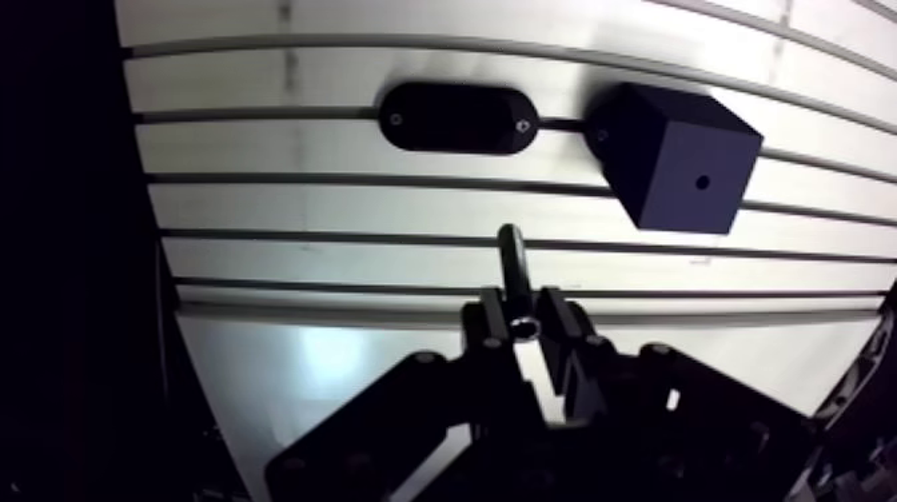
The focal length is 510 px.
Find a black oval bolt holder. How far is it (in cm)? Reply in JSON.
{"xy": [455, 118], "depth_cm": 31.2}
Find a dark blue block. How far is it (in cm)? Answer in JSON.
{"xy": [680, 152], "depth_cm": 26.9}
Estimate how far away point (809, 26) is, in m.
0.276
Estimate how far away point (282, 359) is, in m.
0.446
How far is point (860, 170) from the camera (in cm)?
35.5
